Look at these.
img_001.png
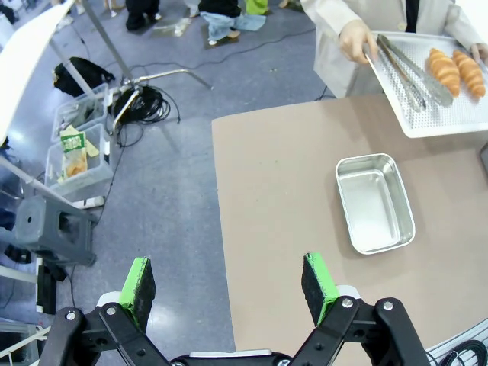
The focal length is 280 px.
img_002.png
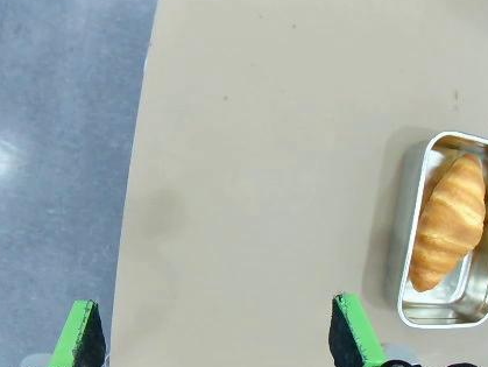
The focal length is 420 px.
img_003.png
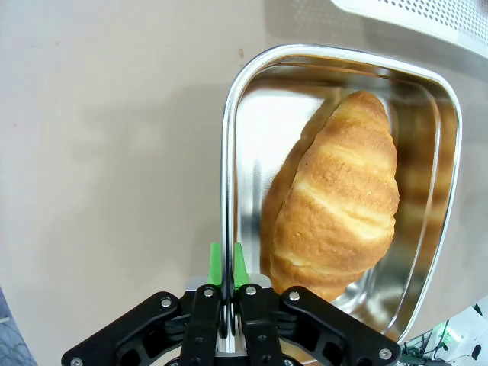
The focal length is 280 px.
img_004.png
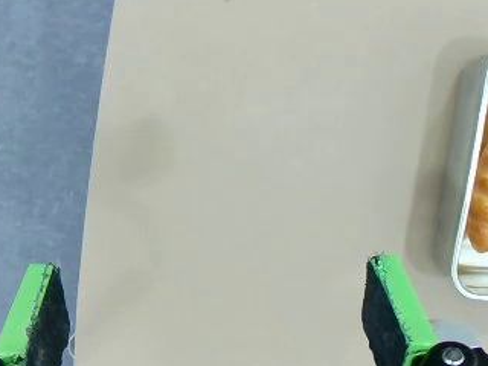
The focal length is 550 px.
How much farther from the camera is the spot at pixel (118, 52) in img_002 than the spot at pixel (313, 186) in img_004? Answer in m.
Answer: 0.80m
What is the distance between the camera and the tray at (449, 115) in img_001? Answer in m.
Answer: 0.40m
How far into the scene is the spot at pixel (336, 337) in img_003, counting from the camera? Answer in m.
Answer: 0.08m
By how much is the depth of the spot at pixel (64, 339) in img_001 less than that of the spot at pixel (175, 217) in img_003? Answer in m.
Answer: 0.19m
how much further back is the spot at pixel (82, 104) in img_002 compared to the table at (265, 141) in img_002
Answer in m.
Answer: 0.81m
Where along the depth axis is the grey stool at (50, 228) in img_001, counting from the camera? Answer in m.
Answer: 1.22m
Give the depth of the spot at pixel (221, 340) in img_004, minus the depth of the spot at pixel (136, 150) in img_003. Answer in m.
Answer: 0.17m
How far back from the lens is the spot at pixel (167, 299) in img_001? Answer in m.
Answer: 1.35m
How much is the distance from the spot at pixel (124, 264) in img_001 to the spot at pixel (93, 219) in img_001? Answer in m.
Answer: 0.36m
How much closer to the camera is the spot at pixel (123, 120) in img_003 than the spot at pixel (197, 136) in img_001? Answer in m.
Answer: 1.47m
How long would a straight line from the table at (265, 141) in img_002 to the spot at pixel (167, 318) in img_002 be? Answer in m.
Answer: 0.19m
